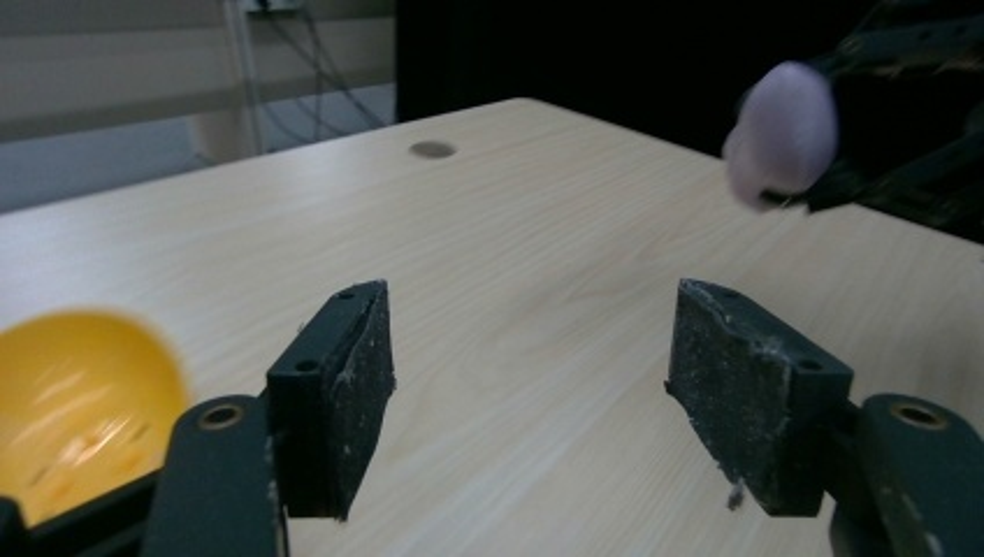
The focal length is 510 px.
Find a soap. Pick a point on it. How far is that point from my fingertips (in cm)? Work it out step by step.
Where the fingertips would meet: pixel (535, 312), depth ≈ 11.4 cm
Soap: pixel (785, 128), depth ≈ 19.7 cm
Forward = object depth − fingertip depth = 19.7 − 11.4 = 8.3 cm
Right of the fingertips ≈ 10.6 cm
Down from the fingertips ≈ -6.6 cm
Total distance = √(forward² + right² + down²) = √(8.3² + 10.6² + (-6.6)²) = 15.0 cm
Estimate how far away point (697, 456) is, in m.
0.245
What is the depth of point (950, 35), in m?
0.194
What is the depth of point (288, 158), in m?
0.500
